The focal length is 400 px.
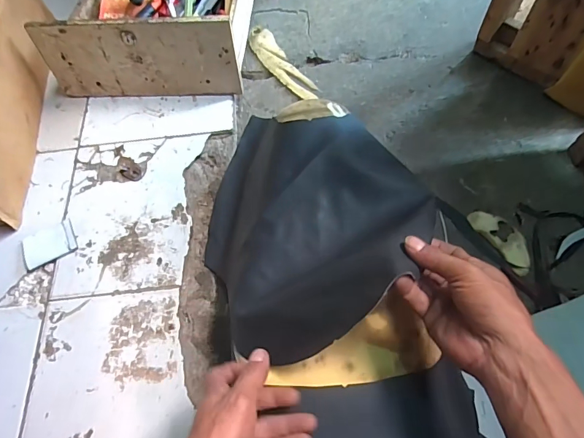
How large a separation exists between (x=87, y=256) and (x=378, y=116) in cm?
55.9

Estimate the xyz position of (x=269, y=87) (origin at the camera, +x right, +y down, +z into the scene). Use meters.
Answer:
(-0.045, -0.262, 0.791)

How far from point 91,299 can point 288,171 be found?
358mm

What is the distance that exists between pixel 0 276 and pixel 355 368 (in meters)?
0.56

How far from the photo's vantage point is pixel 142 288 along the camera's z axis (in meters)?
0.61

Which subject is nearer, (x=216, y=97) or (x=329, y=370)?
(x=329, y=370)

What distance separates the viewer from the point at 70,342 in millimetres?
575

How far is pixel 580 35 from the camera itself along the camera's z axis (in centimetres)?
63.1

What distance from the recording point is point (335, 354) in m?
0.45

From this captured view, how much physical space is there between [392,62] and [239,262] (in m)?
0.53

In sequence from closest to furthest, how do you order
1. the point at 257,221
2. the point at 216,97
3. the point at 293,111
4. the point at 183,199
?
the point at 257,221
the point at 293,111
the point at 183,199
the point at 216,97

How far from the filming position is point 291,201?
0.52m

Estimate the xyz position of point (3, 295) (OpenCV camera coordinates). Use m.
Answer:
(-0.445, 0.118, 0.613)

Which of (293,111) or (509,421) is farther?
(293,111)

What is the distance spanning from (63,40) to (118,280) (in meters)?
0.43

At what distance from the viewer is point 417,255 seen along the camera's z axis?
369mm

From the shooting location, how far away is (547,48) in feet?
2.22

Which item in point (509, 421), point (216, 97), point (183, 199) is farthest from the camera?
point (216, 97)

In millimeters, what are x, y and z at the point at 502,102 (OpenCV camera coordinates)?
(384, -212, 725)

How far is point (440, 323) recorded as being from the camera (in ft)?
1.16

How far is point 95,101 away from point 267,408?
2.225 ft

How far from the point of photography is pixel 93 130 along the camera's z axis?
755 millimetres

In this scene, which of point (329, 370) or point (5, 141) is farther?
point (5, 141)
